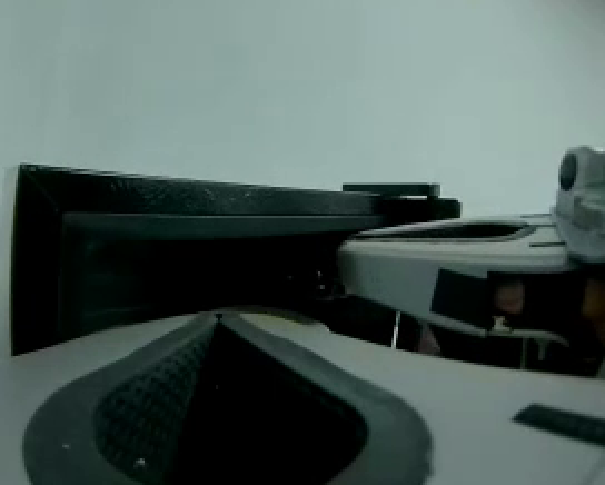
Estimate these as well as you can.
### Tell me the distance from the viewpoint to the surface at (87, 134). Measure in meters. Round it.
0.73 meters

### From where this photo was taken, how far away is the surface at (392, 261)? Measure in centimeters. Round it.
15 centimeters

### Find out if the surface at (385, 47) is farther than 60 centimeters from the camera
yes

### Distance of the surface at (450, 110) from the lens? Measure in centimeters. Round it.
120 centimeters

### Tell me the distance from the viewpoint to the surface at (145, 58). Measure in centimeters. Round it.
75 centimeters

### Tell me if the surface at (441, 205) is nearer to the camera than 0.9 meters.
yes

